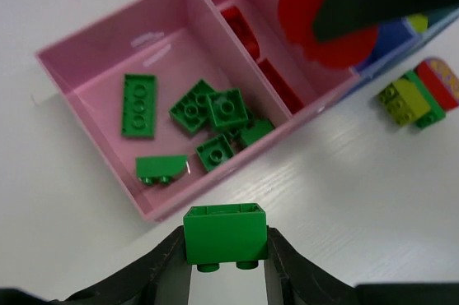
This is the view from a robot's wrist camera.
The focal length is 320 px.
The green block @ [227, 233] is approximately 31 millimeters in width.
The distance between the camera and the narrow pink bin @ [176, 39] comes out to 345 millimeters.
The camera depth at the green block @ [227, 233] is 125 millimeters.
